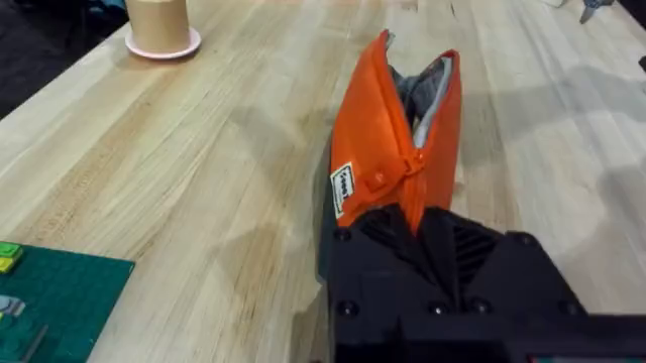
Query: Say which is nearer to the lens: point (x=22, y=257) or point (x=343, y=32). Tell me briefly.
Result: Point (x=22, y=257), by the look of it.
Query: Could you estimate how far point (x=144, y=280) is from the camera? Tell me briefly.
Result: Estimated at 0.235 meters.
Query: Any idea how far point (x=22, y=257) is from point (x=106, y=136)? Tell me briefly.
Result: ~0.122 meters
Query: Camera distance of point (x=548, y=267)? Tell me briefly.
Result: Approximately 0.117 meters.
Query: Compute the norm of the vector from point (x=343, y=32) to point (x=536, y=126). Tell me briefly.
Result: Somewhere around 0.268 meters.
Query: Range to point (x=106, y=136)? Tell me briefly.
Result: Roughly 0.316 meters.
